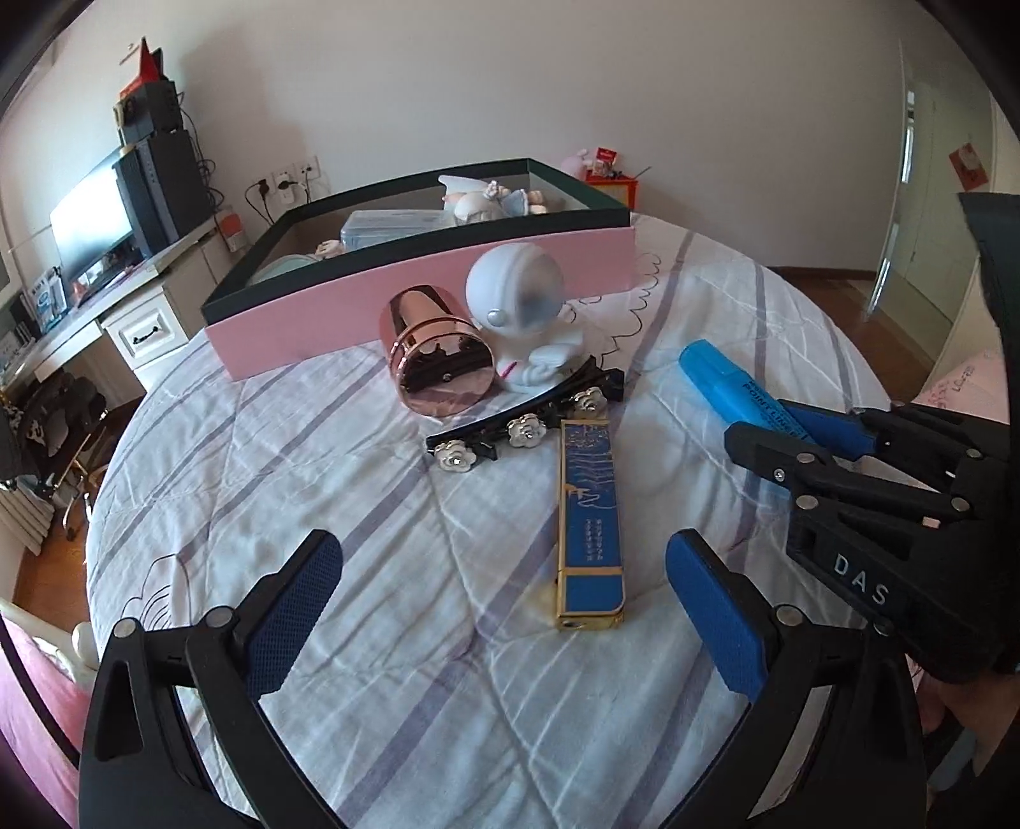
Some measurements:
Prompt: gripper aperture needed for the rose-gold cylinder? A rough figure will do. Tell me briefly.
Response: 4 cm wide.

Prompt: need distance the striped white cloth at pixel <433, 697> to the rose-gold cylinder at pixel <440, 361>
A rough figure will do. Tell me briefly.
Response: Best guess: 13 cm.

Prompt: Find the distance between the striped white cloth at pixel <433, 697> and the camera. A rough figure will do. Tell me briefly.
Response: About 9 cm.

